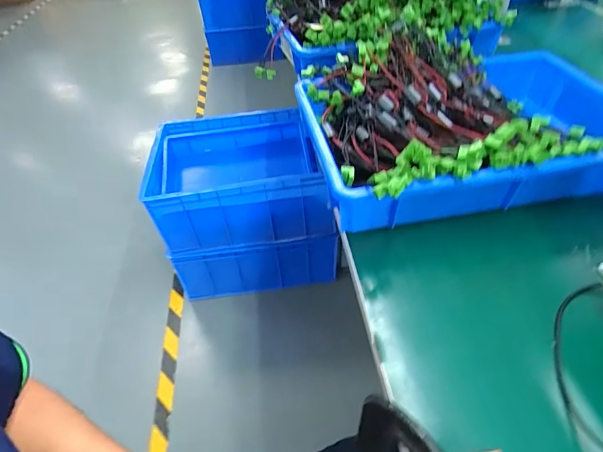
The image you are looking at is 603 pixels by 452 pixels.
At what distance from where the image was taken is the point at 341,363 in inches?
42.75

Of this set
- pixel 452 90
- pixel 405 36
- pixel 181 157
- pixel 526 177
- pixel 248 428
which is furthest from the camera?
pixel 181 157

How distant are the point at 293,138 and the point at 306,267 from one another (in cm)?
41.8

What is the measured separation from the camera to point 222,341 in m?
1.210

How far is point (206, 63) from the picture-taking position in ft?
8.827

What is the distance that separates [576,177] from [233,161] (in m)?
0.970

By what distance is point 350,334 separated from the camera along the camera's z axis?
44.12 inches

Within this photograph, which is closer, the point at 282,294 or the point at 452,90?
the point at 452,90

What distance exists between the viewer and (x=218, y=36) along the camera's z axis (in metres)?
2.552

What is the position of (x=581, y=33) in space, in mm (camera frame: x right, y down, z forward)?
(805, -555, 1135)

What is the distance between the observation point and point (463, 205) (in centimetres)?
48.7

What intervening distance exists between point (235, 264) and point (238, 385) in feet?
1.189

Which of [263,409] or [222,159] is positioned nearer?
[263,409]

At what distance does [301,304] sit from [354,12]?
83.0 cm

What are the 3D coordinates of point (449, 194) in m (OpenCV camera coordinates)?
(0.172, -0.036, 0.458)

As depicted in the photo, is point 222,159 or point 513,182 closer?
point 513,182

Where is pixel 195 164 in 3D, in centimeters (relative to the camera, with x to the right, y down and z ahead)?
(-33.3, -19.4, 123.7)

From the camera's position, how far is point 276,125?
4.028 feet

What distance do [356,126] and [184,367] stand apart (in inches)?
36.31

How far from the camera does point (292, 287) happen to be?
1.318 m

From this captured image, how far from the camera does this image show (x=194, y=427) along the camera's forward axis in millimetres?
1035

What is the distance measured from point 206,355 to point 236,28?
2125mm

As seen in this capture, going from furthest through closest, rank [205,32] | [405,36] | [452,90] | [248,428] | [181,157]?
[205,32]
[181,157]
[248,428]
[405,36]
[452,90]
